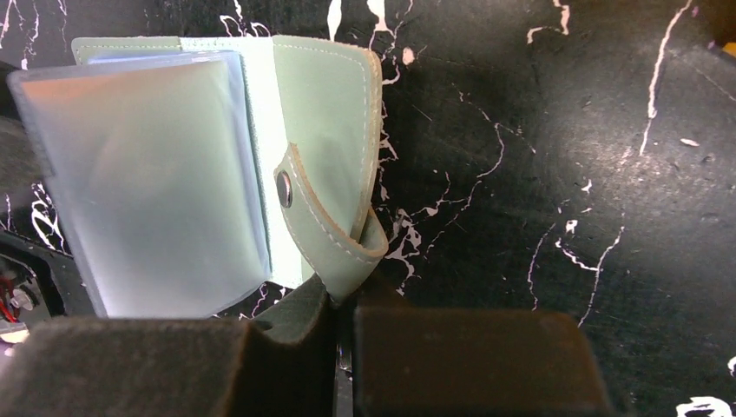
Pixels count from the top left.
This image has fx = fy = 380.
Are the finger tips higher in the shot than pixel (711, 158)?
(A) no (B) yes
(A) no
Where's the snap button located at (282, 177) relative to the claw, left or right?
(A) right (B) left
(B) left
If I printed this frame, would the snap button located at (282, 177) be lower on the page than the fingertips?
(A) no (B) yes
(A) no
